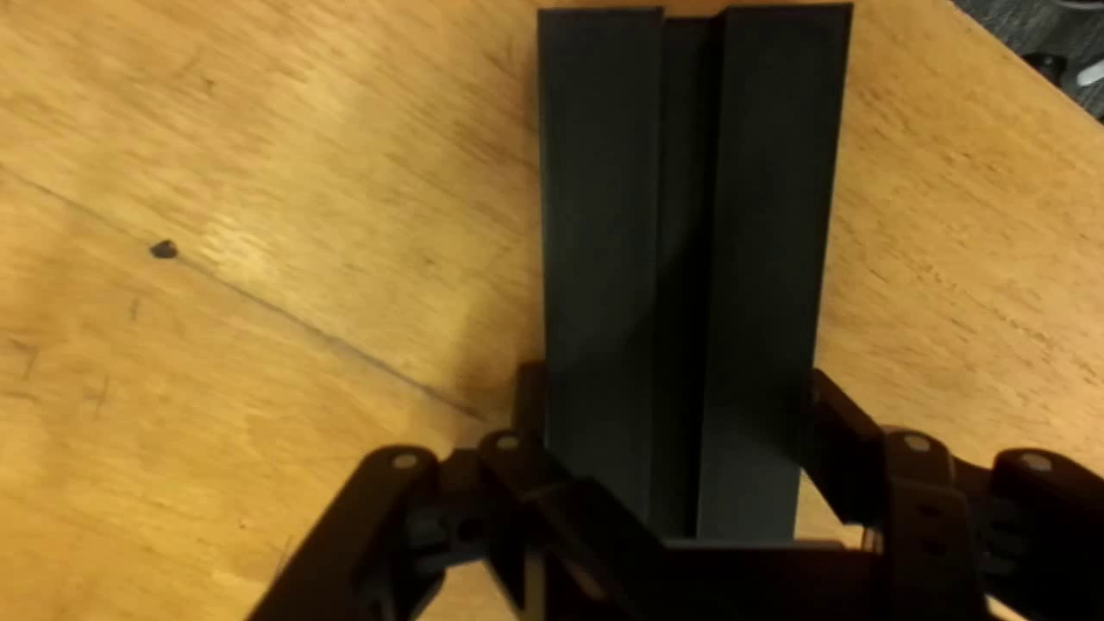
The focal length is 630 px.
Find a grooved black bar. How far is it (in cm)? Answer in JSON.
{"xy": [783, 57], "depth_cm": 12.7}
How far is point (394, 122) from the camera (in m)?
0.144
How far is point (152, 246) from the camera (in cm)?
14.8
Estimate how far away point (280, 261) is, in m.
0.151
